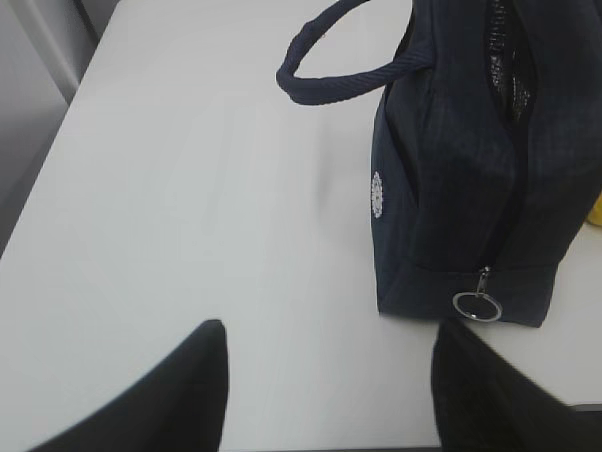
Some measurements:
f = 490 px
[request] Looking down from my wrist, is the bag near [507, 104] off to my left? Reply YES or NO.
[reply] NO
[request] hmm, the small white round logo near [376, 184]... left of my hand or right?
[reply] Relative to the gripper, the small white round logo near [376, 184] is on the right.
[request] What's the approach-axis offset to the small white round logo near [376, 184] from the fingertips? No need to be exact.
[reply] The remaining forward travel before the fingers are even with the small white round logo near [376, 184] is 24 cm.
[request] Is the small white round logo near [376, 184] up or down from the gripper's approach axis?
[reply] For pointing at the small white round logo near [376, 184], the required vertical shift in the gripper frame is down.
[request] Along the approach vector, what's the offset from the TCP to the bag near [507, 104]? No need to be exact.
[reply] Ignoring sideways offset, the bag near [507, 104] is ahead of the fingertips along the gripper's pointing direction by 15 cm.
